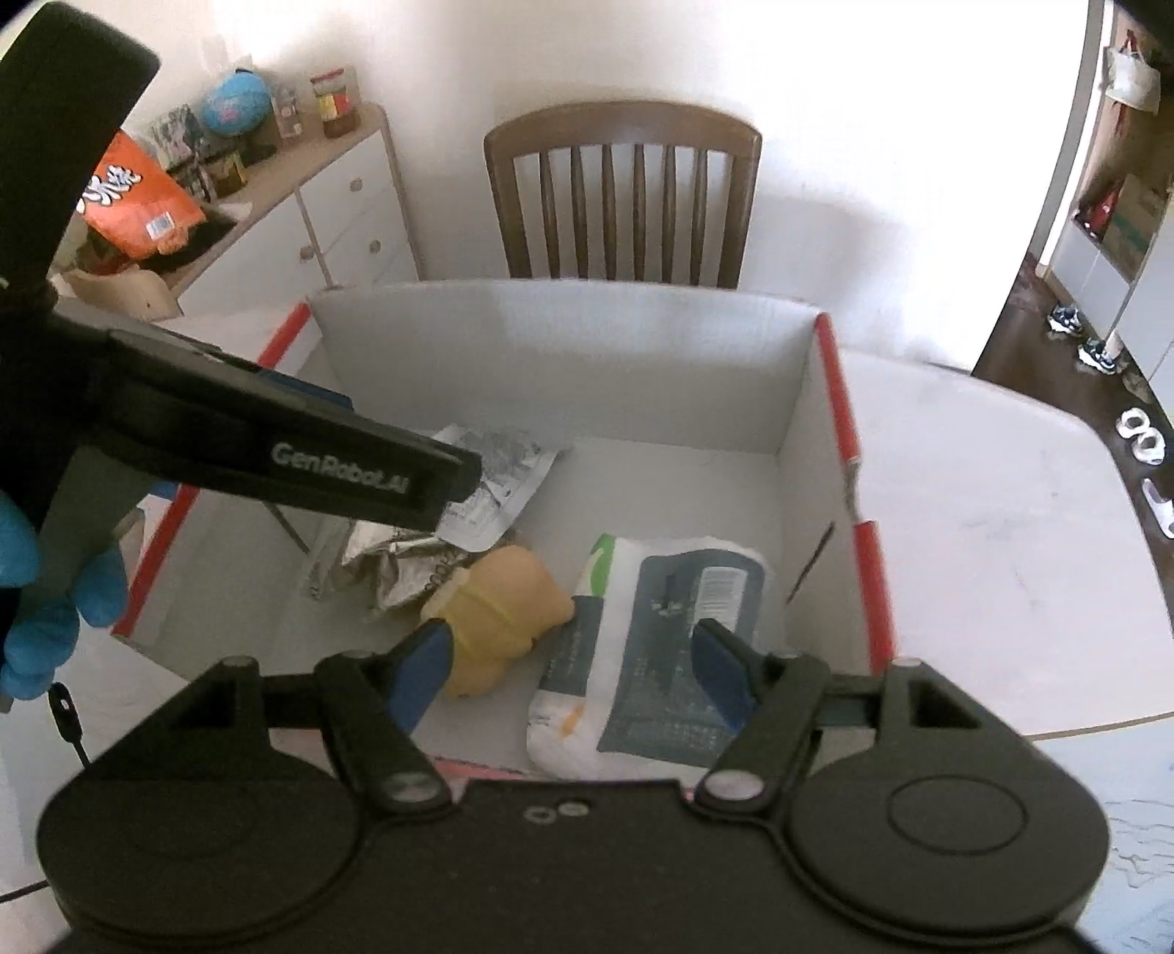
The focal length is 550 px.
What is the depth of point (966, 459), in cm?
30.4
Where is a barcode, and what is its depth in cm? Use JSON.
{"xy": [723, 584], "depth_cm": 21.0}
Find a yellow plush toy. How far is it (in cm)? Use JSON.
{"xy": [499, 604], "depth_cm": 22.1}
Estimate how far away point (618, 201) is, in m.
0.868
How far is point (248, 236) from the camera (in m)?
0.578
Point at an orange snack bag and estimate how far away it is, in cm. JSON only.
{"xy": [156, 216], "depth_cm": 43.6}
